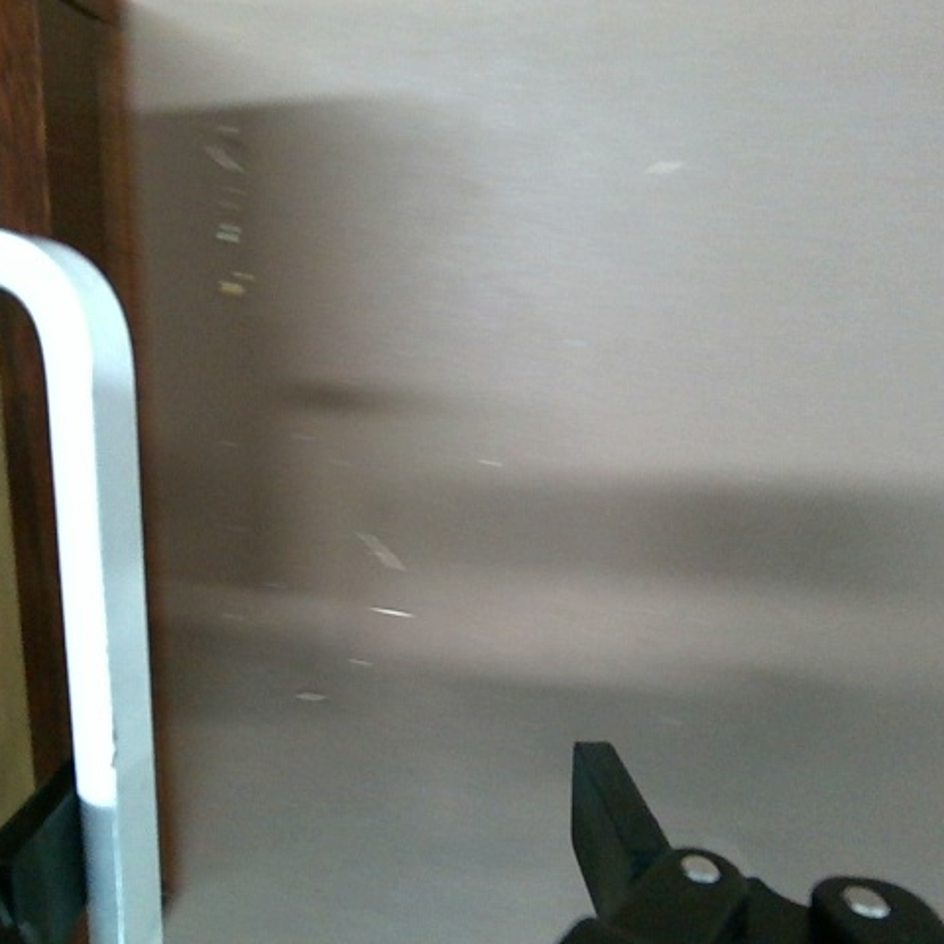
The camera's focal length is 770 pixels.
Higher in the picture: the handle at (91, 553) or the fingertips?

The handle at (91, 553).

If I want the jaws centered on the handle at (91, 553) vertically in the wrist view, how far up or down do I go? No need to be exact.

5 cm up.

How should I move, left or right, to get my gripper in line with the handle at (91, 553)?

Left.

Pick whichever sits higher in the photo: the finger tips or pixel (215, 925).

The finger tips.

